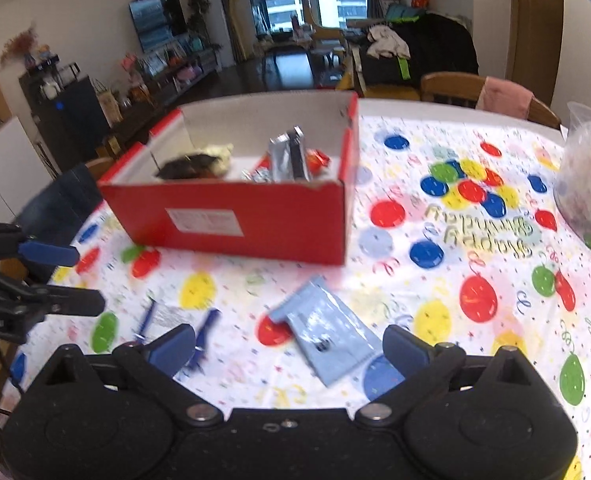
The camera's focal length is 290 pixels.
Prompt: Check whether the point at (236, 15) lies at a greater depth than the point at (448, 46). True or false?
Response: True

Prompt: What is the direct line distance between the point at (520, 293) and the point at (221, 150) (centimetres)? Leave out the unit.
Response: 43.2

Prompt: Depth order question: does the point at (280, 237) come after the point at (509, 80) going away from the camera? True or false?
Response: False

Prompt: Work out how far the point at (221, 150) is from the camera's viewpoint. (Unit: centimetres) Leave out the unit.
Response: 41.7

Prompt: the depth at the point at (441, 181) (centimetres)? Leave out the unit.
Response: 37.4

